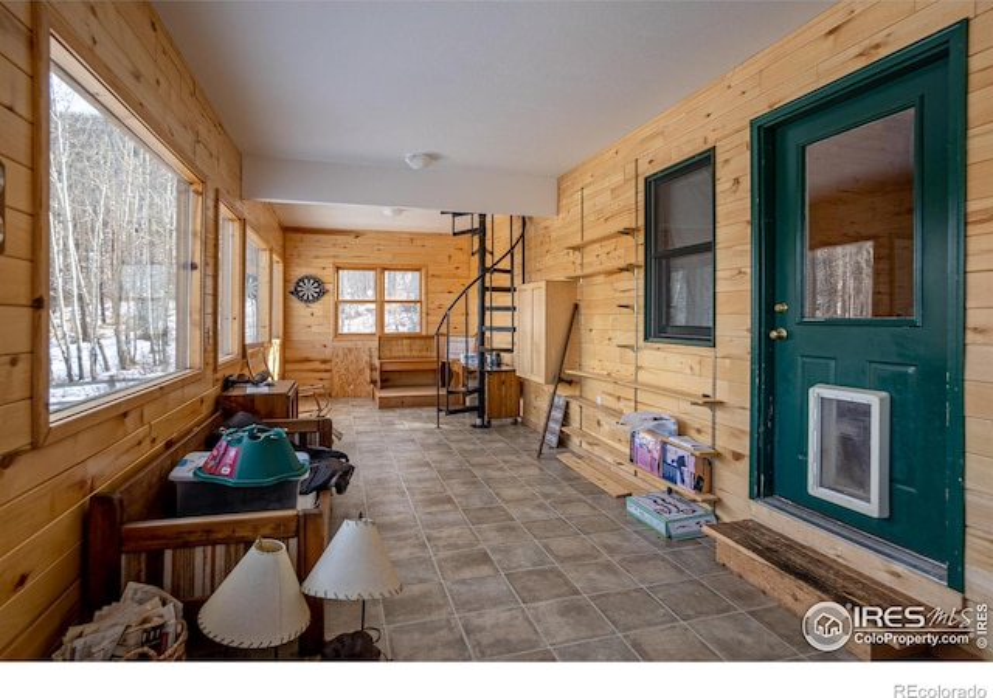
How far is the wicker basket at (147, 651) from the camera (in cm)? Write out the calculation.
Opposite edges: (121, 660), (185, 623)
Physical size ≈ 21.7 cm
Size in the image = sqrt((185 - 121)^2 + (660 - 623)^2) = 74 px
Focal length ≈ 550 px
Distance from the camera = focal length * physical size / size in the image = 550 * 21.7 / 74 = 161.3 cm
